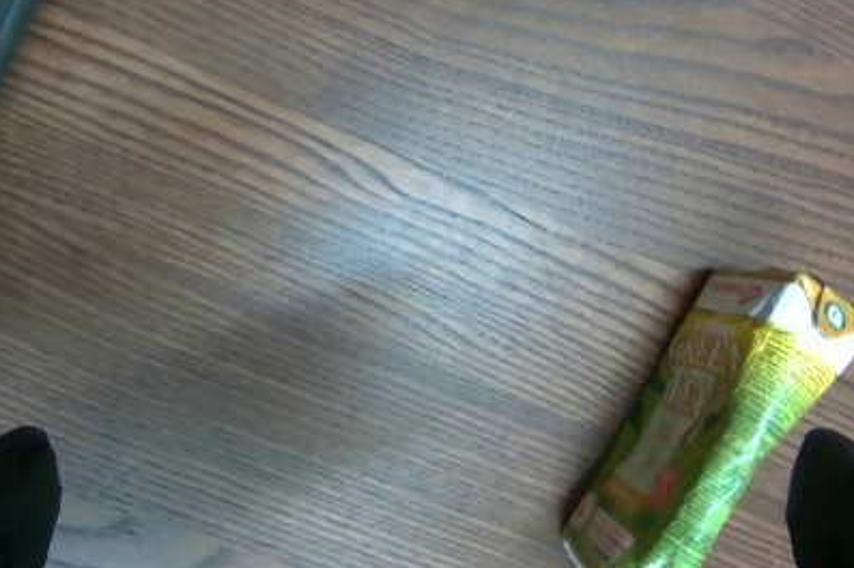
- Forward gap along the gripper's axis between gripper tips and the green packet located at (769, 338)? Give it in centimeters.
- 13.0 centimeters
- side-to-side offset of the green packet from fingertips
Give it in centimeters.
- right: 12.5 centimeters
